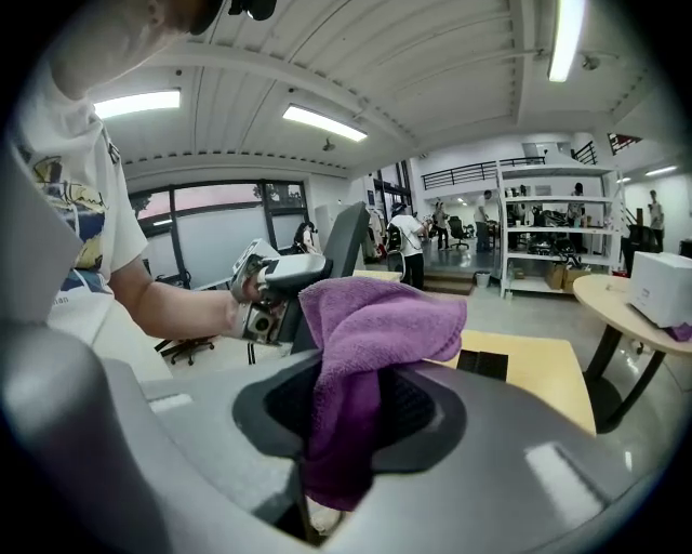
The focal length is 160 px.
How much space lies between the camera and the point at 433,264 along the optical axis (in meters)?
3.452

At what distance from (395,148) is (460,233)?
3629 millimetres

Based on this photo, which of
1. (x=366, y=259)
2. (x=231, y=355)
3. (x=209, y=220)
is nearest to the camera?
(x=231, y=355)

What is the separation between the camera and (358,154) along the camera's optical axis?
301.0 centimetres

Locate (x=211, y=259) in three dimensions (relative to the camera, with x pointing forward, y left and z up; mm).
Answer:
(2282, 2362, 250)

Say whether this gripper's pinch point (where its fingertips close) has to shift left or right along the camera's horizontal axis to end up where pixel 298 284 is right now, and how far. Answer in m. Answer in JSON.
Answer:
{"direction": "left", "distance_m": 0.046}

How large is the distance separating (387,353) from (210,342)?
9.558 feet

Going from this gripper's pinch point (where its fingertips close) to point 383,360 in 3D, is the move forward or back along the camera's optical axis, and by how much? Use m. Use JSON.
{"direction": "back", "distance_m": 0.034}

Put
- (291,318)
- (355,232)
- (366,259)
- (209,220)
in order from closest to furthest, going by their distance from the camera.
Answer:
1. (355,232)
2. (291,318)
3. (209,220)
4. (366,259)

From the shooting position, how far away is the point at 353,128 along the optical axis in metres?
1.637

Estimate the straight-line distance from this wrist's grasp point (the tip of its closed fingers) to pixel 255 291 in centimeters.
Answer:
14.8

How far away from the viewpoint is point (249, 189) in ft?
8.575

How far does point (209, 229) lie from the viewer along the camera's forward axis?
222.3cm

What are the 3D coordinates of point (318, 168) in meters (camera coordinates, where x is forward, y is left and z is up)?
(3.181, 0.703, 2.308)

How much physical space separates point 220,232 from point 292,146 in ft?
6.347

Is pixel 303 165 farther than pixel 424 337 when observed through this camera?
Yes

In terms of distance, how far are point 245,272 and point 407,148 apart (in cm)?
373.9

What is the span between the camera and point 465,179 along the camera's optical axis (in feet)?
19.067

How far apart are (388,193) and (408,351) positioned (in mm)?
6464

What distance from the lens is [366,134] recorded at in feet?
5.912

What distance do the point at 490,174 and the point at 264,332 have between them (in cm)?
888.1

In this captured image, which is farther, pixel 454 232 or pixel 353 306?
pixel 454 232

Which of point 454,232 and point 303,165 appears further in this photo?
point 454,232

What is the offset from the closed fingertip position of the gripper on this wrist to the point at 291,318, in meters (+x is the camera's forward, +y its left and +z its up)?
(0.081, 0.065, -0.001)

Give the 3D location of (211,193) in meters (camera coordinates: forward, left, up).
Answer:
(2.161, 2.415, 1.401)

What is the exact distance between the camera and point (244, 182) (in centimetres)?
253.4

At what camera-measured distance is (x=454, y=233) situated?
494.0cm
